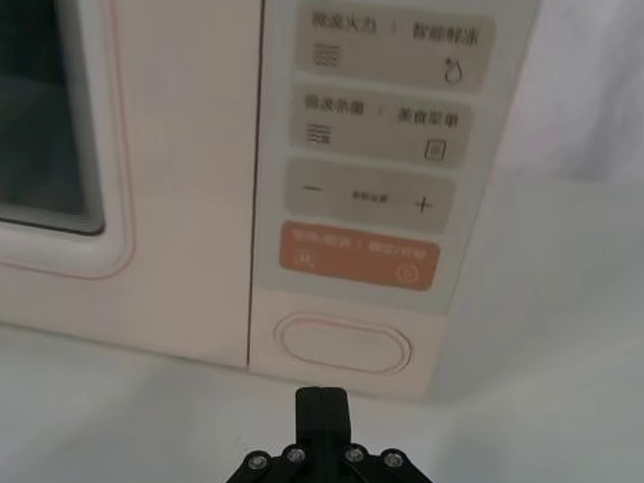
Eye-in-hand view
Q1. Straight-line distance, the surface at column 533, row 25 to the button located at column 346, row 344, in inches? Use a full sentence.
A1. The estimated distance from the button located at column 346, row 344 to the surface at column 533, row 25 is 5.5 in.

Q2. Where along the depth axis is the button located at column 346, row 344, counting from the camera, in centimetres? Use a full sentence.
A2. The range from the camera to the button located at column 346, row 344 is 23.4 cm.

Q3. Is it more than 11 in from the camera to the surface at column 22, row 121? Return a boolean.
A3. False

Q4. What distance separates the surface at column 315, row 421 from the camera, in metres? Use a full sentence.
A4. Seen from the camera, the surface at column 315, row 421 lies at a depth of 0.153 m.

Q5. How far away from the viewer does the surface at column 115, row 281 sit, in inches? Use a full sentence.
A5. Seen from the camera, the surface at column 115, row 281 lies at a depth of 9.2 in.

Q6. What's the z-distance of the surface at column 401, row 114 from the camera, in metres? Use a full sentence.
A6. In this image, the depth of the surface at column 401, row 114 is roughly 0.174 m.

